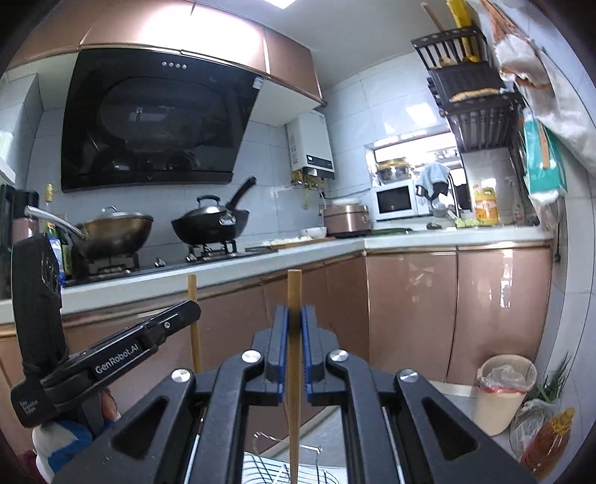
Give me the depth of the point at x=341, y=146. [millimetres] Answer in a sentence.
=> I'd say 1628 millimetres.
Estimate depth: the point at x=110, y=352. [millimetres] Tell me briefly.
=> Maybe 74 millimetres.
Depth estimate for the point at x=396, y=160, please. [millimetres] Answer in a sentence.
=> The camera is 1365 millimetres from the point at x=396, y=160.
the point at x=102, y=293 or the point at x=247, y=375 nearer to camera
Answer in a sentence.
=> It's the point at x=247, y=375.
